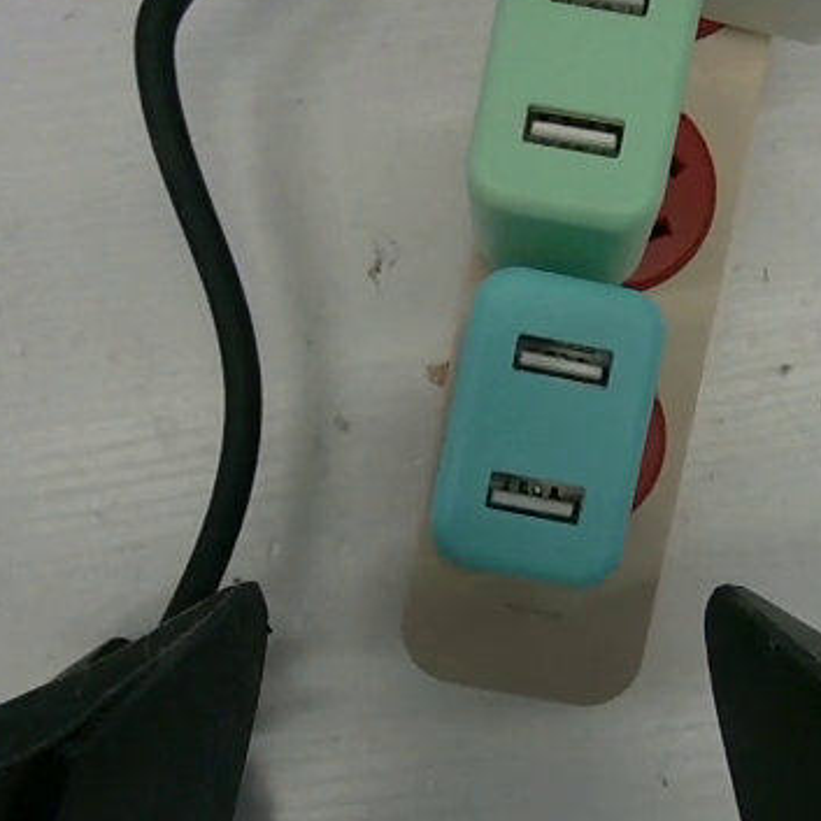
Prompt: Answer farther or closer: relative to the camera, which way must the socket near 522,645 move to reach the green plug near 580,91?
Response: Closer.

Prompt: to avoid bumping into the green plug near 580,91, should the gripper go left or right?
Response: Left.

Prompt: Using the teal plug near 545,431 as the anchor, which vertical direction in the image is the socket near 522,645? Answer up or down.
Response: Down.

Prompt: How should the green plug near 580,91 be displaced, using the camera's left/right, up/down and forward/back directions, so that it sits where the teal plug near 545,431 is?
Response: 0.4 cm left / 4.3 cm down / 0.4 cm forward.

